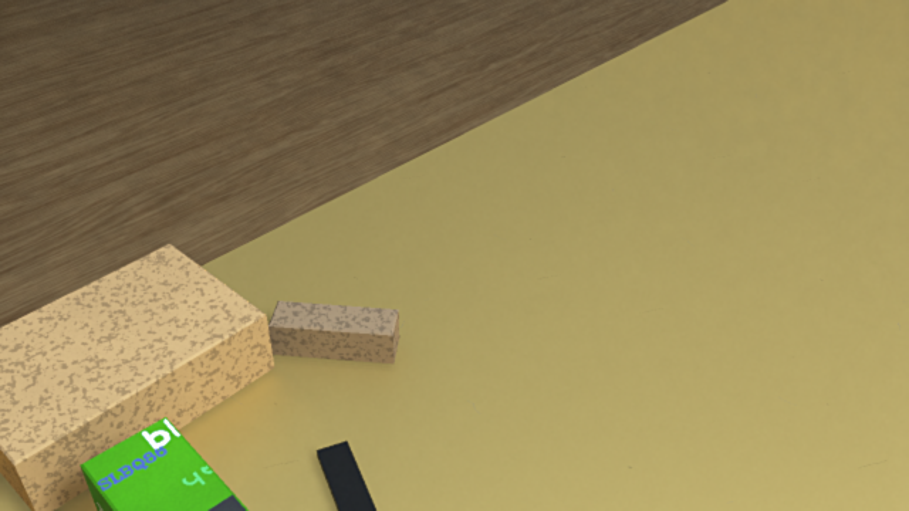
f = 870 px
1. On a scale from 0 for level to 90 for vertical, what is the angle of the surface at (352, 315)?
Approximately 0°
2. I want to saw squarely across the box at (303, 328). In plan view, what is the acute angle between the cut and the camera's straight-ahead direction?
Approximately 5°
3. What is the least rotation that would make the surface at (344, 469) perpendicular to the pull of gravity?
Approximately 0°
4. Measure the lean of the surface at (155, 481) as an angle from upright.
Approximately 90°
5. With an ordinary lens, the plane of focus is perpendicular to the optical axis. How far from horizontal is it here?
Approximately 52°
